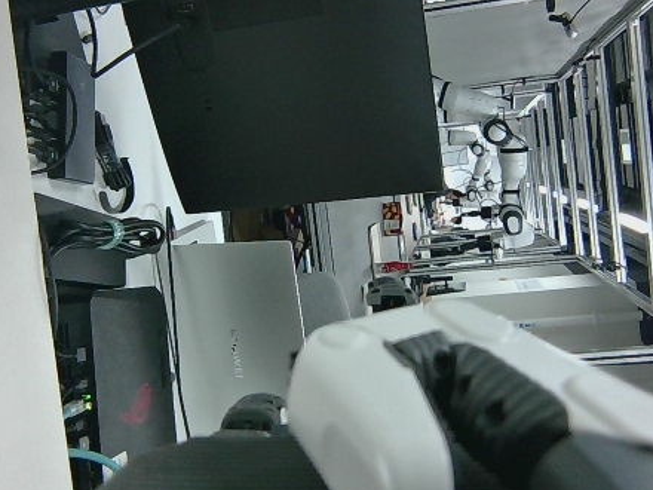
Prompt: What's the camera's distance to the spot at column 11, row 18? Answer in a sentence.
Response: In camera coordinates, the spot at column 11, row 18 has a depth of 62.1 centimetres.

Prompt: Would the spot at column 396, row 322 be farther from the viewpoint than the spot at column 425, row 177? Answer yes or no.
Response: No.

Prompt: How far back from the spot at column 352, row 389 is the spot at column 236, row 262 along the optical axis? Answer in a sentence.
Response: The additional distance from the camera to the spot at column 236, row 262, beyond the spot at column 352, row 389, is 87.0 centimetres.

